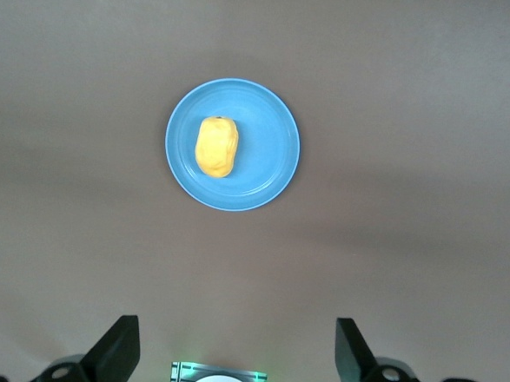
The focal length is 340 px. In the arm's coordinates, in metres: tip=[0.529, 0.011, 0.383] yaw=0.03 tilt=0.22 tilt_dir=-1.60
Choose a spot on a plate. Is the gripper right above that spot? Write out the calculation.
Plate: at (267, 155)
Where the gripper would land: (256, 160)
Offset right in the image: about 0.017 m
Offset up in the image: about 0.007 m
Image right, in the arm's axes = (cos(yaw), sin(yaw)) = (cos(0.03), sin(0.03)) = (1.000, 0.030)
Image up, in the arm's axes = (-sin(yaw), cos(yaw)) = (-0.030, 1.000)
Move = offset right * image right + offset up * image up = 0.017 * (1.000, 0.030) + 0.007 * (-0.030, 1.000) = (0.017, 0.008) m
Goal = tip + move = (0.529, 0.011) + (0.017, 0.008) = (0.546, 0.019) m
Distance to move = sqrt(0.017^2 + 0.008^2) = 0.019 m
Lined up (within 0.02 m)? 0.019 < 0.02, so yes
